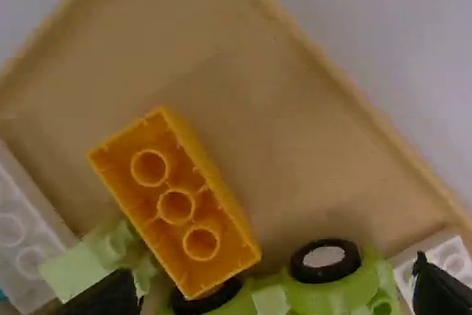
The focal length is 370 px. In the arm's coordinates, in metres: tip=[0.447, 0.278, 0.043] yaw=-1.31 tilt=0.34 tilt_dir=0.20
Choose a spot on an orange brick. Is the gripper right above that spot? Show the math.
Orange brick: at (154, 166)
Where the gripper would land: (272, 217)
Error right in the picture ≈ -0.042 m
Error up in the picture ≈ 0.026 m
Picture right, in the arm's axes = (cos(yaw), sin(yaw)) = (cos(-1.31), sin(-1.31)) = (0.258, -0.966)
Picture up, in the arm's axes = (-sin(yaw), cos(yaw)) = (0.966, 0.258)
Move = error right · picture right + error up · picture up = -0.042 · (0.258, -0.966) + 0.026 · (0.966, 0.258) = (0.014, 0.047) m
Goal = tip + move = (0.447, 0.278) + (0.014, 0.047) = (0.461, 0.325) m
Length of the move = √(0.014² + 0.047²) = 0.049 m
Lined up (within 0.02 m)? 0.049 ≥ 0.02, so no
